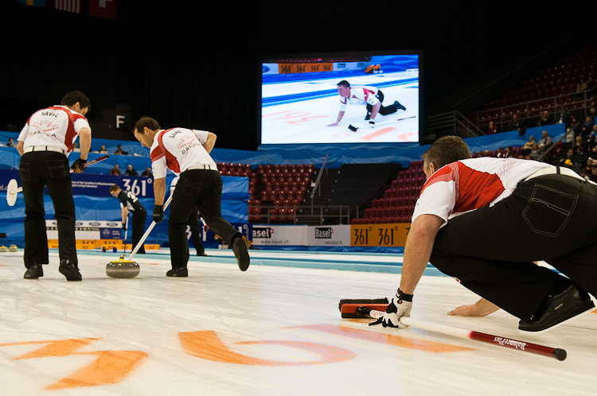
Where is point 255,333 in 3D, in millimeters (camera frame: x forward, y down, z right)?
(1630, 432, -135)

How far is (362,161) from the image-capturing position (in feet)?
61.1

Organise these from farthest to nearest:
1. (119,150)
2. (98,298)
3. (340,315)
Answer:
1. (119,150)
2. (98,298)
3. (340,315)

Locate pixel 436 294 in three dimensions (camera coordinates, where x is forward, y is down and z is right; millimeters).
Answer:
(3035, 573, 818)

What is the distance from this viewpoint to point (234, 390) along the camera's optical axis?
0.98 meters

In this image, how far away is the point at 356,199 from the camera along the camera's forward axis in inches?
667

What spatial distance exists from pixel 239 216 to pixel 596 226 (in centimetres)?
1330

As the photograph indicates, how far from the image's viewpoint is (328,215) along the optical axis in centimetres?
1656

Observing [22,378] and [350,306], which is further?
[350,306]

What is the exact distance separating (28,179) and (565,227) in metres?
3.49

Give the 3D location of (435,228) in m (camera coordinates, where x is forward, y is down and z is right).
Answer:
(1.69, 0.10, 0.45)

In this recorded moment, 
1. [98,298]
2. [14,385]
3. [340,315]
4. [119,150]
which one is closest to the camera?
[14,385]

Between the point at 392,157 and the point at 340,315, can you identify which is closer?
the point at 340,315

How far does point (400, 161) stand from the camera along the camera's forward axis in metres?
18.0

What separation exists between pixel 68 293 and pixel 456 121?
650 inches

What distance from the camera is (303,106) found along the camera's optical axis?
19078 millimetres

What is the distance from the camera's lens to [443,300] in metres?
2.70

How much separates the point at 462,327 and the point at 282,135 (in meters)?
17.8

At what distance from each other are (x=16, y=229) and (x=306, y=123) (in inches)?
417

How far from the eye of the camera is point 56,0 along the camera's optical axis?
17031mm

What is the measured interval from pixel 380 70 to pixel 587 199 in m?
17.7

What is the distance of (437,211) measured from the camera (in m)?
1.67

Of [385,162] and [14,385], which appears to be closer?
[14,385]
